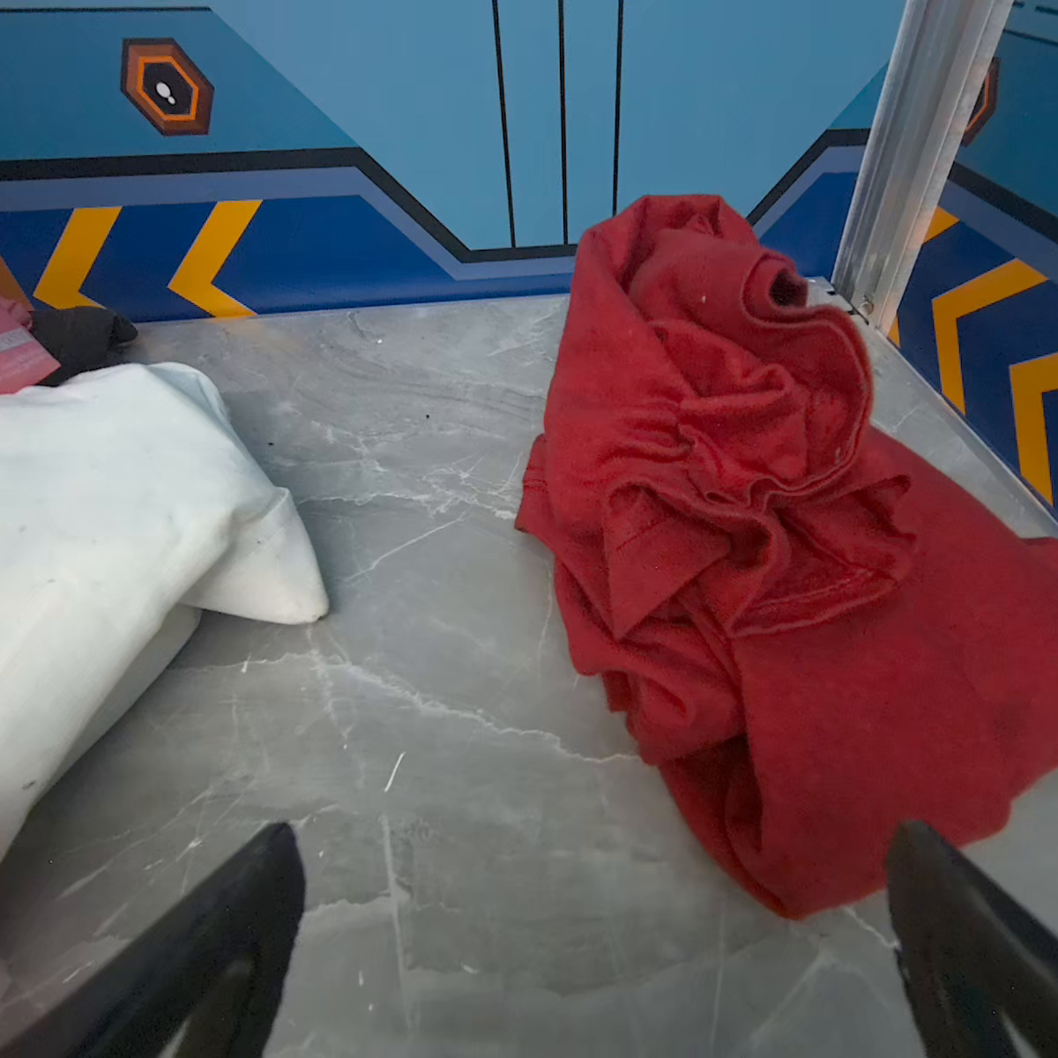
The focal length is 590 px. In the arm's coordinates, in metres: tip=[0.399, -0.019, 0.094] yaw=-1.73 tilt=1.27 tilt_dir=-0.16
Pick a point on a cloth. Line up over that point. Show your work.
Cloth: pixel (856, 663)
Where the gripper would land: (585, 972)
Offset right in the image ≈ 0.072 m
Offset up in the image ≈ 0.054 m
Image right, in the arm's axes = (cos(yaw), sin(yaw)) = (cos(-1.73), sin(-1.73)) = (-0.159, -0.987)
Image up, in the arm's axes = (-sin(yaw), cos(yaw)) = (0.987, -0.159)
Move = offset right * image right + offset up * image up = 0.072 * (-0.159, -0.987) + 0.054 * (0.987, -0.159) = (0.042, -0.080) m
New position = tip + move = (0.399, -0.019) + (0.042, -0.080) = (0.441, -0.099) m
Distance to move = sqrt(0.042^2 + (-0.080)^2) = 0.090 m
Lined up to begin with (within 0.02 m)? 0.090 >= 0.02, so no
